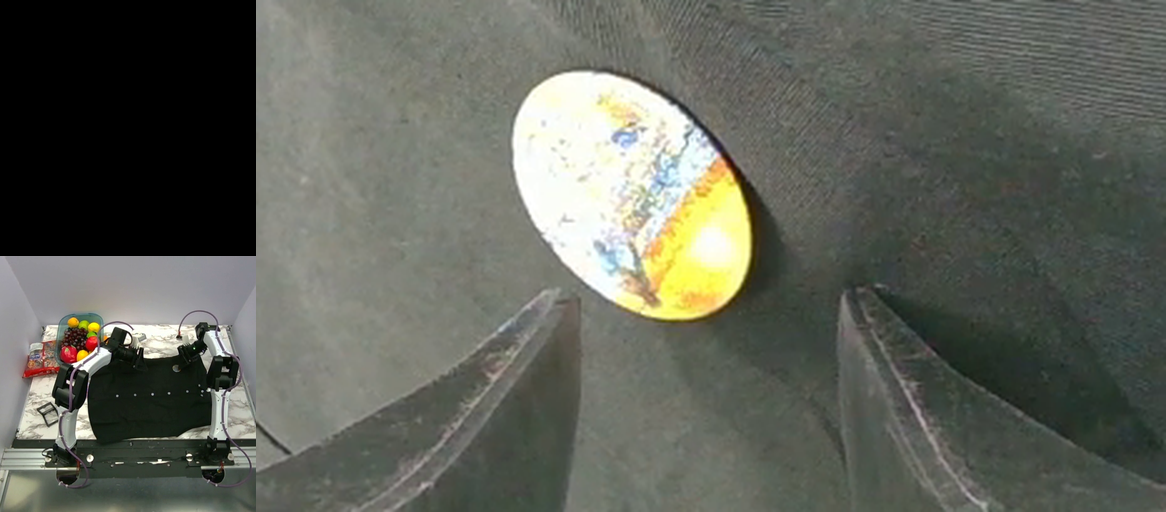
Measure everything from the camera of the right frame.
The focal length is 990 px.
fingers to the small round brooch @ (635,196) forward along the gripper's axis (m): 0.02
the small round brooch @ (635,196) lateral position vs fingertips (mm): 12 to the left
